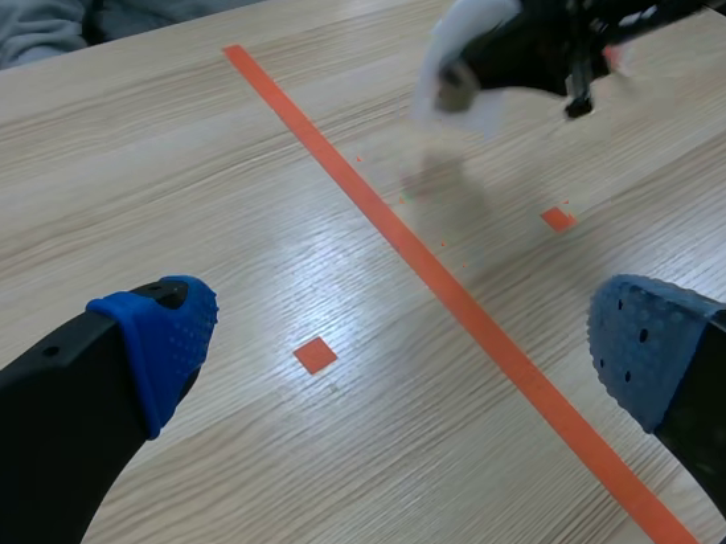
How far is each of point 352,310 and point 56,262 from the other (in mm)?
198

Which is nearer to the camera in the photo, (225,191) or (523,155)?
(225,191)

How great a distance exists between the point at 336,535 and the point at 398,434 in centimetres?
6.1

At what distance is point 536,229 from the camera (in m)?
0.381

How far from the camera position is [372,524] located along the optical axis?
0.863 ft

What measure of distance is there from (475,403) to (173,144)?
29.6cm

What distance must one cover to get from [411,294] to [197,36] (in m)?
0.337

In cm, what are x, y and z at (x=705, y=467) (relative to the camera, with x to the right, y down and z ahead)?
(5.6, 3.2, 8.4)

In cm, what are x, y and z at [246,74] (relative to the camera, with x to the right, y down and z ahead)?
(-10.3, -17.5, 46.1)

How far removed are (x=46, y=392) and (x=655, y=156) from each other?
47.9 centimetres

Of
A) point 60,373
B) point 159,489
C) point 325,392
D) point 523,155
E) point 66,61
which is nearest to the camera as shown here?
point 60,373

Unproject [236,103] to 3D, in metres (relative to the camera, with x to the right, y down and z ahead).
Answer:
(-0.107, -0.142, 0.439)

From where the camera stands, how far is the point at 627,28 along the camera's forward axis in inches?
11.10

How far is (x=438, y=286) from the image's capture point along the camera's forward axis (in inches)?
13.68

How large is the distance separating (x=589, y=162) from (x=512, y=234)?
11.1 centimetres

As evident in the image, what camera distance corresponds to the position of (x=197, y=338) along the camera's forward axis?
0.104 meters

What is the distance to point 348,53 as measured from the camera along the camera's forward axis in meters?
0.488

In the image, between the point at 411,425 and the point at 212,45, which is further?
the point at 212,45

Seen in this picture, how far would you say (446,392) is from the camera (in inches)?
12.05

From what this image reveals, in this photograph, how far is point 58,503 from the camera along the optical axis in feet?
0.241

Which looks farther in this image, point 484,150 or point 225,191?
point 484,150

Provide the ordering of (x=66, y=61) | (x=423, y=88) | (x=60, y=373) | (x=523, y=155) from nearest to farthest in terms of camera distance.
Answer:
(x=60, y=373)
(x=423, y=88)
(x=523, y=155)
(x=66, y=61)

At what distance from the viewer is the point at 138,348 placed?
0.087 meters
